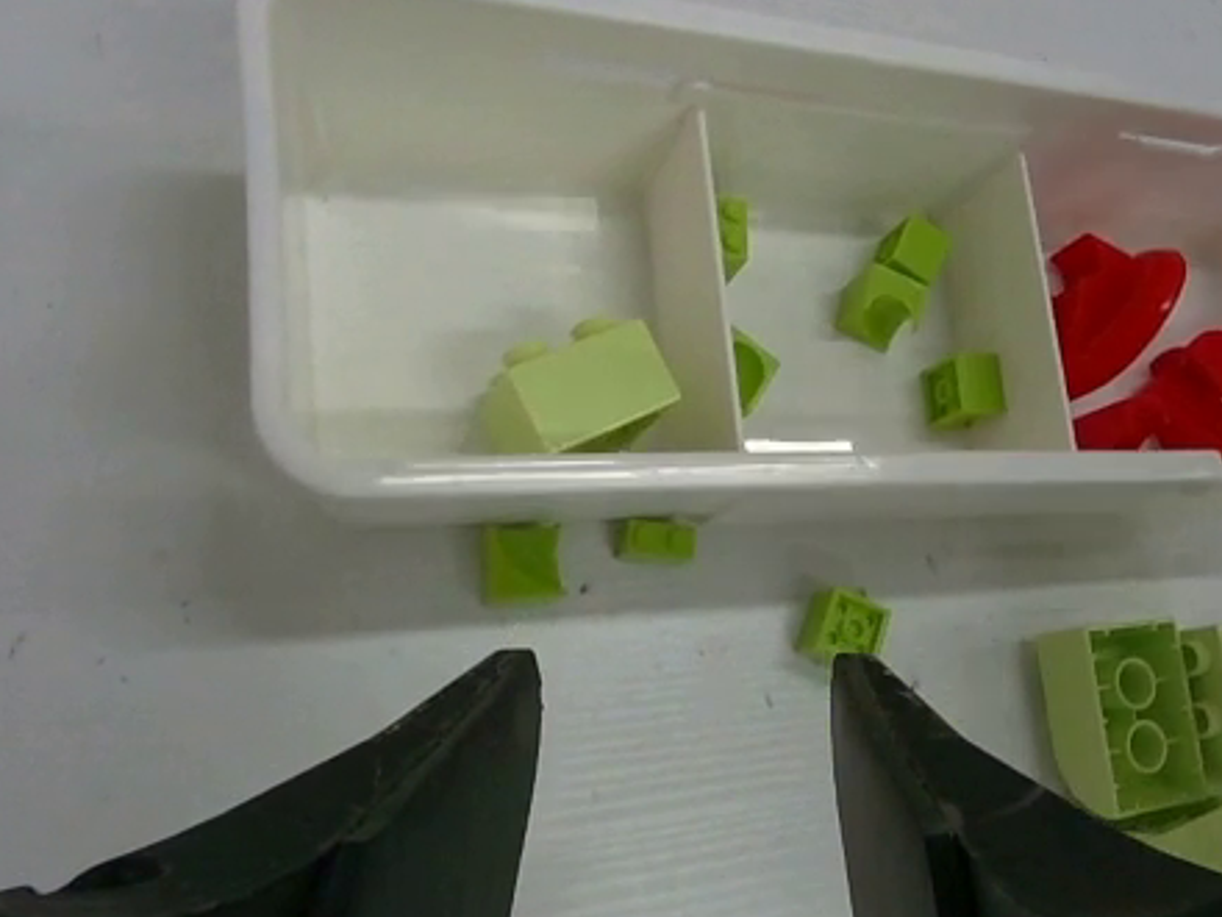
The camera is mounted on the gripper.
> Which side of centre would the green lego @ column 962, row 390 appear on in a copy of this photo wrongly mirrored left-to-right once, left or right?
Left.
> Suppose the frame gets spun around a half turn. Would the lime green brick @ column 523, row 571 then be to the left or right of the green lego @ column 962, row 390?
Right.
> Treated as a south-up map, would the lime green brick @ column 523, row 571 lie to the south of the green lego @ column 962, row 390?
No.
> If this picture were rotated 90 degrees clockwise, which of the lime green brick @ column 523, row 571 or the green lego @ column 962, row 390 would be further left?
The lime green brick.
